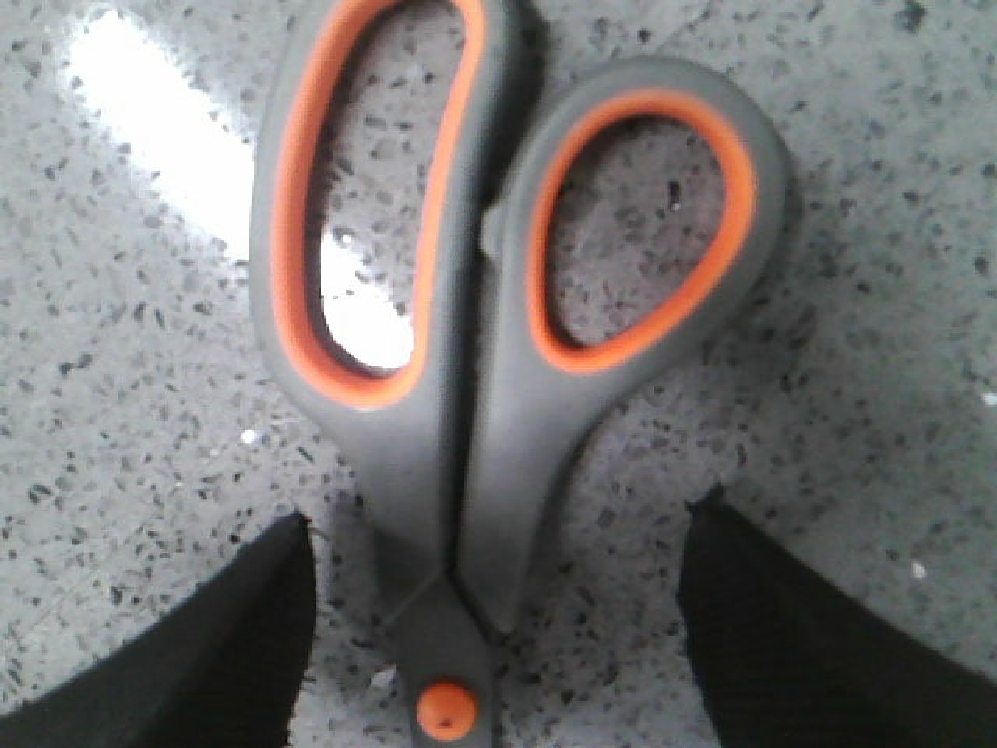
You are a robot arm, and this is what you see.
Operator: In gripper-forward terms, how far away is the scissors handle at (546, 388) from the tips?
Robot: 1.0 centimetres.
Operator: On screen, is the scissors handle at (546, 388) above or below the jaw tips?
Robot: Above.
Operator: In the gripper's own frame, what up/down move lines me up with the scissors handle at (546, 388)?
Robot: Up: 2.5 centimetres.
